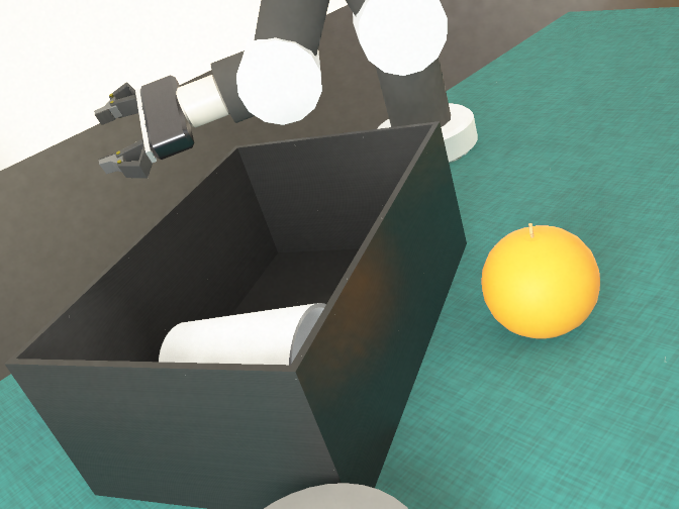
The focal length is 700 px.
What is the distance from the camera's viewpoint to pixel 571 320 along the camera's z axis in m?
0.45

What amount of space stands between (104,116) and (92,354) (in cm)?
42.9

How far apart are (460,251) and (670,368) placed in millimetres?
217

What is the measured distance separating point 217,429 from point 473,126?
517 millimetres

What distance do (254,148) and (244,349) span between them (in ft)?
0.83

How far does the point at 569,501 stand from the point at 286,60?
53.9cm

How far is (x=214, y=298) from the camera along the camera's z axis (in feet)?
2.00

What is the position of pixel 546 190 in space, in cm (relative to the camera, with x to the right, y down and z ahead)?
(20.1, -6.3, 66.7)

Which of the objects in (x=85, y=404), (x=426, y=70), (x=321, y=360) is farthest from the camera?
(x=426, y=70)

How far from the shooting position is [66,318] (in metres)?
0.47

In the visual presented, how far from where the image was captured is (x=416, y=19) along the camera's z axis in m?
0.71

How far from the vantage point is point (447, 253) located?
22.50 inches

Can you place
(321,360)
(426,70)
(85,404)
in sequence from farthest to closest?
(426,70)
(85,404)
(321,360)

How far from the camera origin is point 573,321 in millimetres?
456

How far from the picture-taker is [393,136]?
1.924ft

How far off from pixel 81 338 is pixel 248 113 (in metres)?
0.39

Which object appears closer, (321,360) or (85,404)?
(321,360)

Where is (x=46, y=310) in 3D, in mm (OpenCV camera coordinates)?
(-1111, 213, 2721)

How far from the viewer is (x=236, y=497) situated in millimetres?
427

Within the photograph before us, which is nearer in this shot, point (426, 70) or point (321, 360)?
point (321, 360)

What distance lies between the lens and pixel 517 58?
1027 mm

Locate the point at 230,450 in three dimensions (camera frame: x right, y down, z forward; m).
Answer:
(-0.062, 0.112, 0.400)
